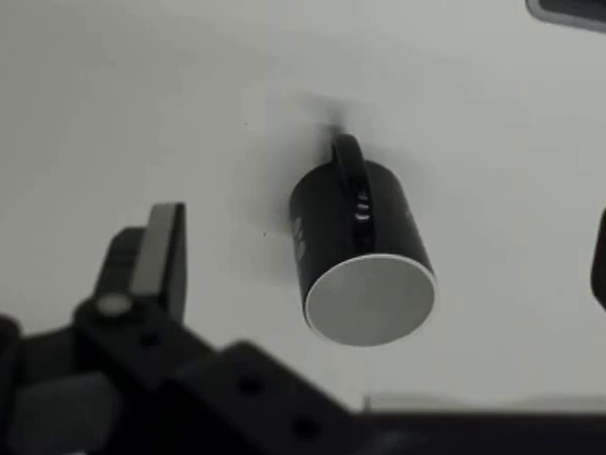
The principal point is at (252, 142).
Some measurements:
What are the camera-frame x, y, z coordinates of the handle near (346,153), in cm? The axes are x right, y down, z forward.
[6.0, 0.7, 47.4]

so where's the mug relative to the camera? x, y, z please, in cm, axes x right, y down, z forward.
[6.3, 6.5, 43.9]

